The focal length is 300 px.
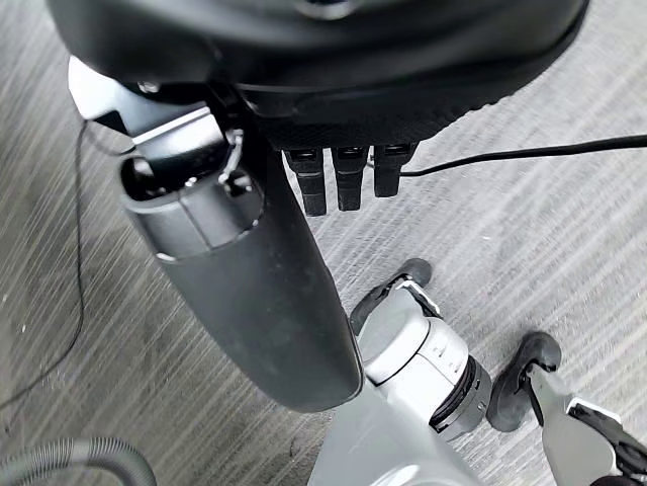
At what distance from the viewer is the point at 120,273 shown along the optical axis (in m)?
0.722

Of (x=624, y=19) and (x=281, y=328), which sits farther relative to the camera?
(x=624, y=19)

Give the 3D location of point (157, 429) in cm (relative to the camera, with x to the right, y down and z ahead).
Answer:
(-38.1, 41.1, 70.9)

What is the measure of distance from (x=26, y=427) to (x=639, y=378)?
1410 mm

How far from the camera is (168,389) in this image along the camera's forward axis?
70.0 cm

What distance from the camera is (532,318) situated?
578mm

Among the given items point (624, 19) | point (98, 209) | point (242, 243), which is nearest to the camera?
point (242, 243)

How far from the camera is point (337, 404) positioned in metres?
0.090

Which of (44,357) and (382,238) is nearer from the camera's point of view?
(382,238)

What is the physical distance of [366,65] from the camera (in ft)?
0.161

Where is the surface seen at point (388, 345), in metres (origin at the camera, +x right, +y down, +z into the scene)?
(0.059, 0.083, 0.271)

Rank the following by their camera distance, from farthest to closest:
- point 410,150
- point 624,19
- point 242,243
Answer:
point 624,19, point 410,150, point 242,243

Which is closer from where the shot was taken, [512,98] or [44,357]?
[512,98]

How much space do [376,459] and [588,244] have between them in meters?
0.591

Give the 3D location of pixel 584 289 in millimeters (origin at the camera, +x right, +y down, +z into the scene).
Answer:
(481, 67, 557)

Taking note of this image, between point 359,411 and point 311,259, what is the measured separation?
204 mm

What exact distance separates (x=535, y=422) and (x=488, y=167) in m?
0.476

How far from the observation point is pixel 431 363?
10.02 inches

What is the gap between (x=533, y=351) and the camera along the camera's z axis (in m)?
0.574

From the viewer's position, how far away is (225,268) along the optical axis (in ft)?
0.208

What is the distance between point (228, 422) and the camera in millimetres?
667

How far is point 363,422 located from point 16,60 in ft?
3.955

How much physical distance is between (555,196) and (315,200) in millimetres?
595
